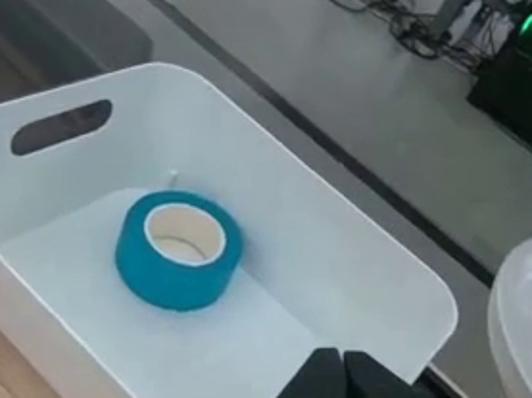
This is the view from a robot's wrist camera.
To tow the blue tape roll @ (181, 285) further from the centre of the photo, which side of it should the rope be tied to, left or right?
left
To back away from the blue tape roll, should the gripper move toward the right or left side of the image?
right
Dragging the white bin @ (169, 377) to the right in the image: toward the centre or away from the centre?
toward the centre
